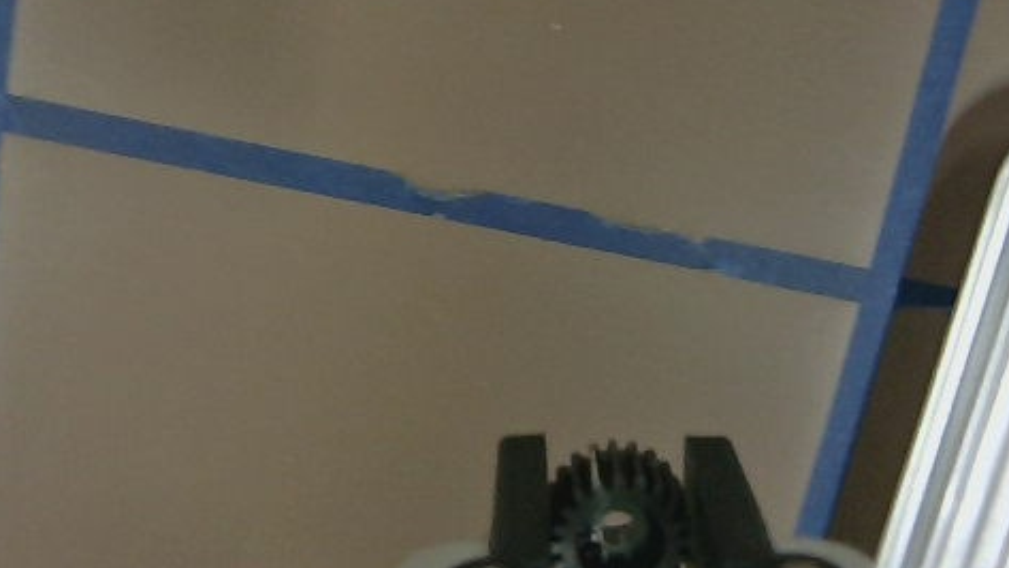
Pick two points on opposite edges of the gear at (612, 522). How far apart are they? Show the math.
Actual size: about 1.8 cm
Opposite edges: (554, 525), (686, 520)
Size in the image = sqrt((686 - 554)^2 + (525 - 520)^2) = 132 px
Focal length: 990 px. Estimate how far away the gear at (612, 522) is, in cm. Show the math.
Depth = focal length * actual size / size in the image = 990 * 1.8 / 132 = 13.5 cm
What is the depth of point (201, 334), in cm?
26.5
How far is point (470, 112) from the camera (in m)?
0.257
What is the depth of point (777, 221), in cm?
26.8
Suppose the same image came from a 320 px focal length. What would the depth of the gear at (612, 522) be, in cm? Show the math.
Depth = focal length * actual size / size in the image = 320 * 1.8 / 132 = 4.4 cm
